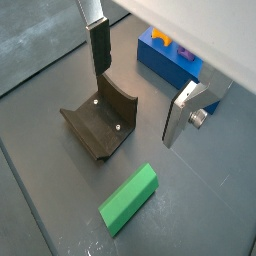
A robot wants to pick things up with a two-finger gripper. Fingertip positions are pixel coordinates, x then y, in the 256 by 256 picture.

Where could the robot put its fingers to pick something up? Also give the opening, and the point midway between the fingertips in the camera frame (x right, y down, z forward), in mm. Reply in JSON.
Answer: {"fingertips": [[118, 180], [141, 219]], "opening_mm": 64, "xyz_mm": [7, 92, 271]}

